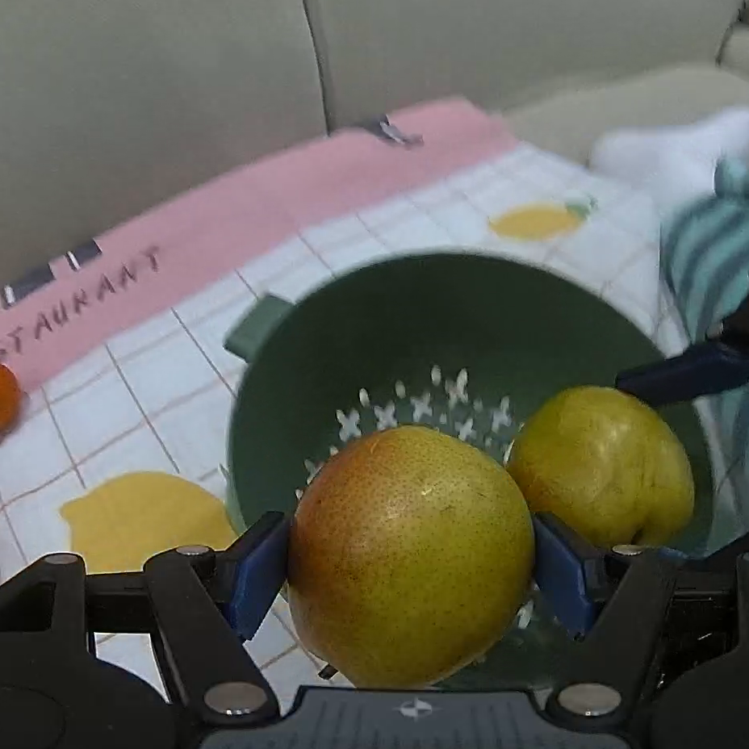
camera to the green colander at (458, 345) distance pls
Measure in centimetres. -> 30.9 centimetres.
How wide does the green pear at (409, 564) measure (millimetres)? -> 55 millimetres.
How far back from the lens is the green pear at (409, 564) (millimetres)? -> 117 millimetres.
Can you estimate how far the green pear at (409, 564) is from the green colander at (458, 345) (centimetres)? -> 20.1 centimetres.
